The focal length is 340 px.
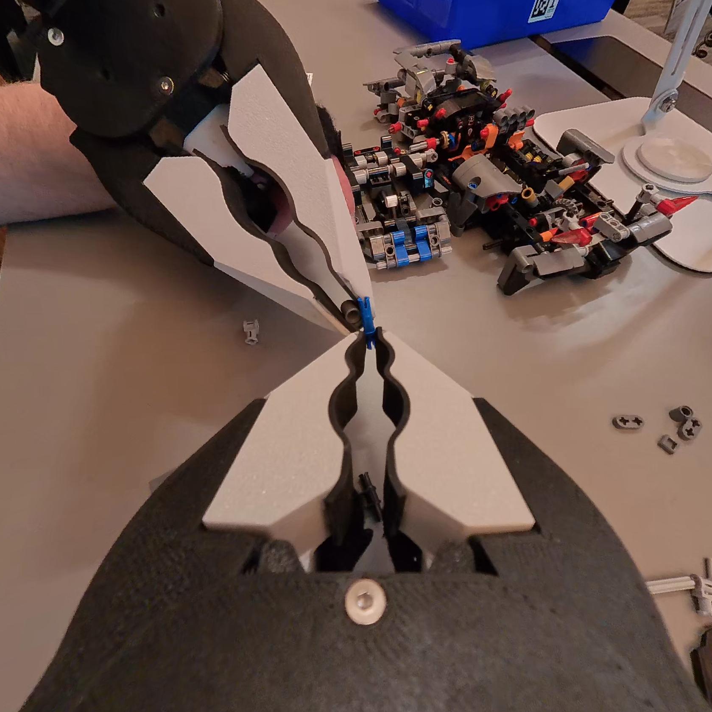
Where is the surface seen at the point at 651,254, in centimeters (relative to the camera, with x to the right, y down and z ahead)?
(22.8, -7.7, 25.6)

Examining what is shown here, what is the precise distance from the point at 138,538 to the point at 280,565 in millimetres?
27

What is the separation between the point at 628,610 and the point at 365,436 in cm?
14.3

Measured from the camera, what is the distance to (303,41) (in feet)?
1.438

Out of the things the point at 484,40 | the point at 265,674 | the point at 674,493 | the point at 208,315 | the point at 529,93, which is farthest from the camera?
the point at 484,40

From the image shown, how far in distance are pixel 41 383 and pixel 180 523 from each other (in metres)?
0.206

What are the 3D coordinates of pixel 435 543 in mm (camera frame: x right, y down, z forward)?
(16, 39, 68)

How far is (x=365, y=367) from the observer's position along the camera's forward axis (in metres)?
0.208

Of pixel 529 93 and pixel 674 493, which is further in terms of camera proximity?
pixel 529 93

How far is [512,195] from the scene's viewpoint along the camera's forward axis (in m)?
0.243

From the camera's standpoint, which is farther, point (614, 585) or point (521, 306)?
point (521, 306)

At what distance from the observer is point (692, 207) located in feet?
0.907

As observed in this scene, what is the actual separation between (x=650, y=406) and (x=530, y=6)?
508 millimetres

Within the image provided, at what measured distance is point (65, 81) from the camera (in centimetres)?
13.6

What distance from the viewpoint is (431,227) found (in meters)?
0.237

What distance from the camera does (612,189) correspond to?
29.0 centimetres

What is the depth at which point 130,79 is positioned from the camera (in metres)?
0.134

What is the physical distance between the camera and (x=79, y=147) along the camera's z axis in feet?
0.474

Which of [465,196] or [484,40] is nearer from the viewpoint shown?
[465,196]

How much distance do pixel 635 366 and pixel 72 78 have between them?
311 millimetres

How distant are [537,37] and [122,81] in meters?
0.565

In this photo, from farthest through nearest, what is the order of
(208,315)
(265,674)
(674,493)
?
(208,315)
(674,493)
(265,674)

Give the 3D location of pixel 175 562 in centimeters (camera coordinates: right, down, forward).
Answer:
(-3.0, 3.5, 5.8)
